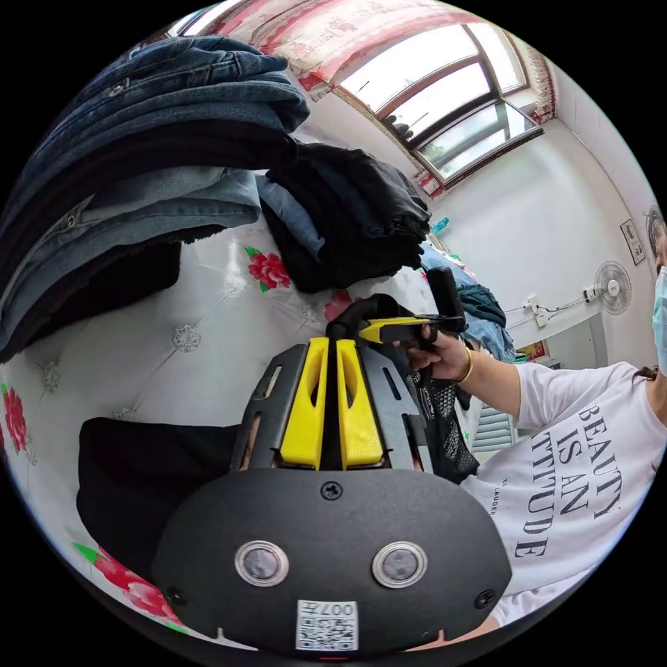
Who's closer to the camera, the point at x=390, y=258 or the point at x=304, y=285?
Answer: It's the point at x=304, y=285.
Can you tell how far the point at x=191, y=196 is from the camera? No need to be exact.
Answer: Approximately 4 inches.
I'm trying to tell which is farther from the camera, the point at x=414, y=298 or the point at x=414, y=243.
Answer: It's the point at x=414, y=298.
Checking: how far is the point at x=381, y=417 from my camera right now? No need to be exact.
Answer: 3 inches or so.
